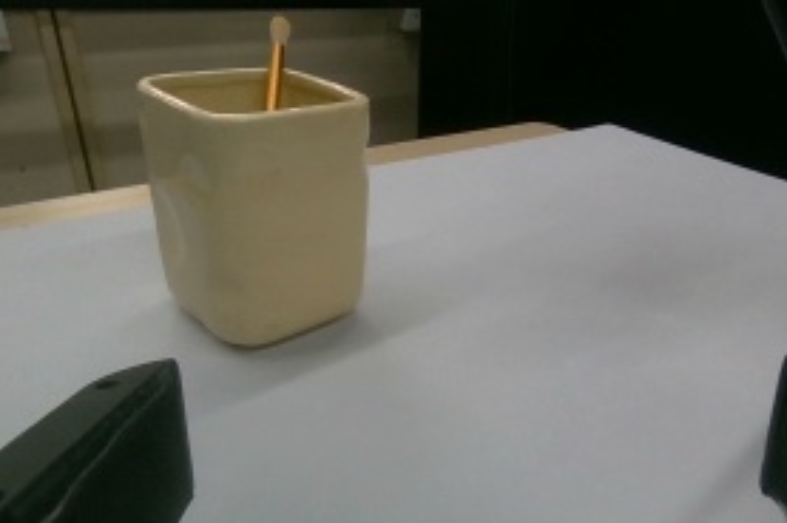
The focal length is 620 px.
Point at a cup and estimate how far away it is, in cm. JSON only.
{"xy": [257, 177], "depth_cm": 24.4}
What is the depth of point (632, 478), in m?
0.242
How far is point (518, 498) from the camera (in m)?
0.229
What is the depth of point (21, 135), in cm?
124.4
